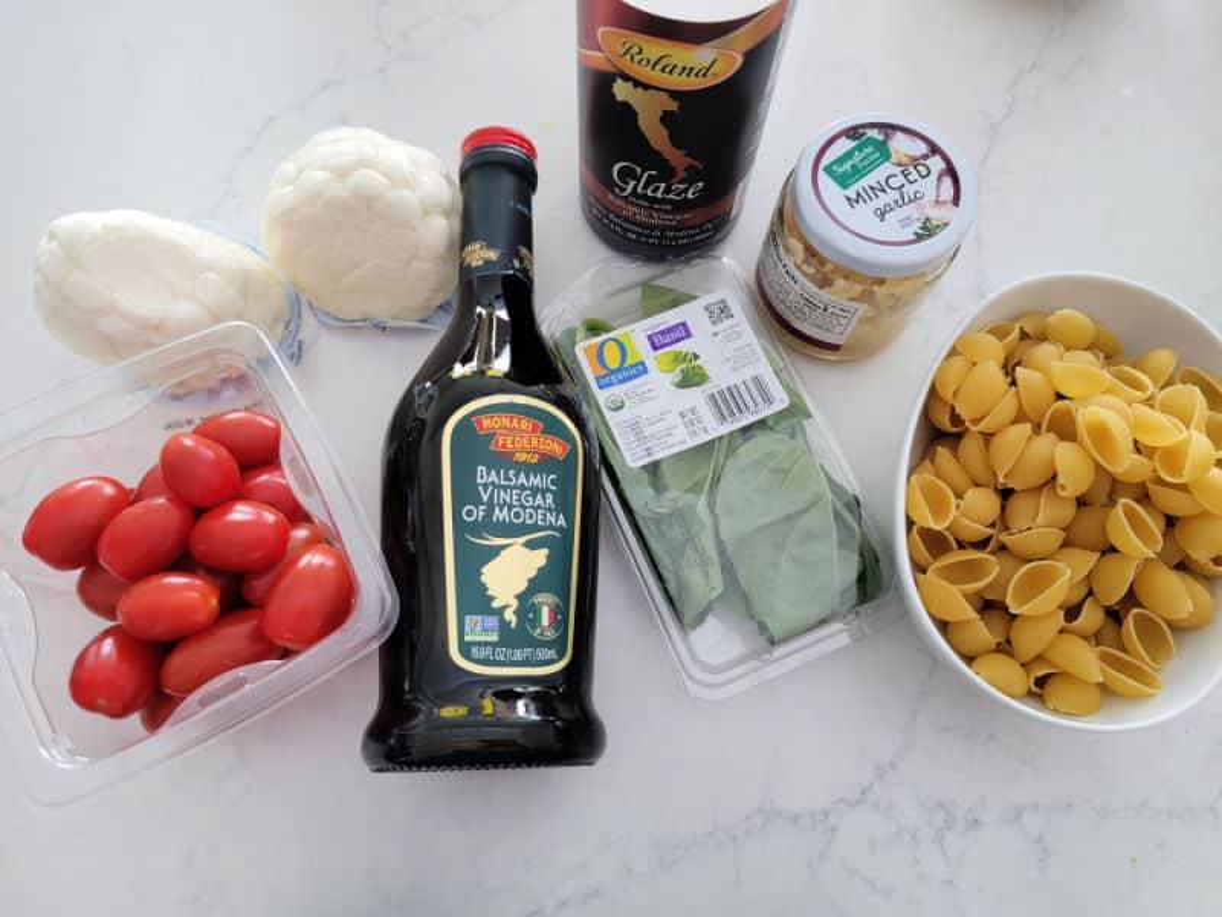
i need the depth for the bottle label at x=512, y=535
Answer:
It's 46.1 cm away.
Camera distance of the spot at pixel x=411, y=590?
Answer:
It's 47.5 cm away.
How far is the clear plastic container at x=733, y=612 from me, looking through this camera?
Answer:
That's 51.0 cm.
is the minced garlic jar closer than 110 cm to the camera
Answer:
Yes.
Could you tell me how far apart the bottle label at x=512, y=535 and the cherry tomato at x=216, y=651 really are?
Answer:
Roughly 10.6 cm.
